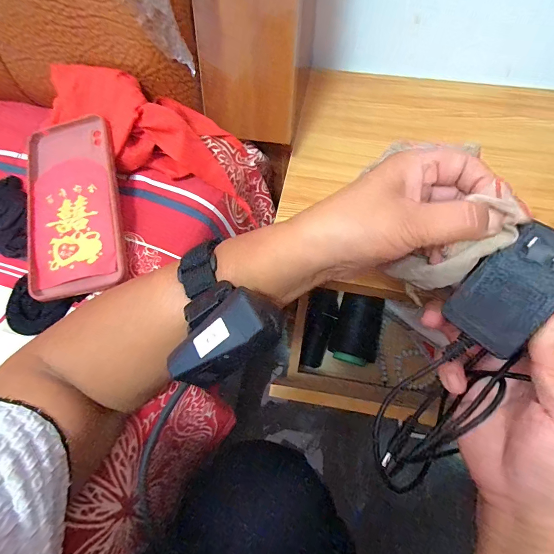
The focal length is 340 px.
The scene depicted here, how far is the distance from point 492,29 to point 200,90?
37.8 cm

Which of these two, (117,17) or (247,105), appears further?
(247,105)

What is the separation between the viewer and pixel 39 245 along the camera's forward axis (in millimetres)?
288

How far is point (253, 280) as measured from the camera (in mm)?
216

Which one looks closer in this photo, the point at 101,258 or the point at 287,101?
the point at 101,258

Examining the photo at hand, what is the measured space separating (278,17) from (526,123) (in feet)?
1.127

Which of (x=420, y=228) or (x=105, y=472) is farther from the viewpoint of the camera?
(x=105, y=472)

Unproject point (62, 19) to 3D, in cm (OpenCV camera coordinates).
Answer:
(-19.3, -23.1, 29.3)

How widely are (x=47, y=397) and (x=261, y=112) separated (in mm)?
318

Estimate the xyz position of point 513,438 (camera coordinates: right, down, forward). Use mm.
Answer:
(132, 90, 200)

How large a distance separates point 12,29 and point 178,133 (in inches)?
7.67

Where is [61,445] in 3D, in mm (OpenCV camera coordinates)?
(-127, 98, 203)

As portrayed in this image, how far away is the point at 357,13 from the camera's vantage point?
0.431 meters

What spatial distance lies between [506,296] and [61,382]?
274mm

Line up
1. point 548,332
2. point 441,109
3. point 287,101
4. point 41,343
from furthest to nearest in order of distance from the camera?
point 441,109
point 287,101
point 41,343
point 548,332

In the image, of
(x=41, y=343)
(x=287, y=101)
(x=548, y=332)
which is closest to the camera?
(x=548, y=332)

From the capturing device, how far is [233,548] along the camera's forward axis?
33.1 centimetres

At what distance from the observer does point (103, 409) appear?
0.778ft

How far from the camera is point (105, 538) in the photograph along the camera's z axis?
0.257 m

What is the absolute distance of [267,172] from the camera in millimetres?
443

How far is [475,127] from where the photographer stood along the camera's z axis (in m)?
0.432

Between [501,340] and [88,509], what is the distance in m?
0.296

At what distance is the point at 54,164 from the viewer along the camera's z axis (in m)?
0.311
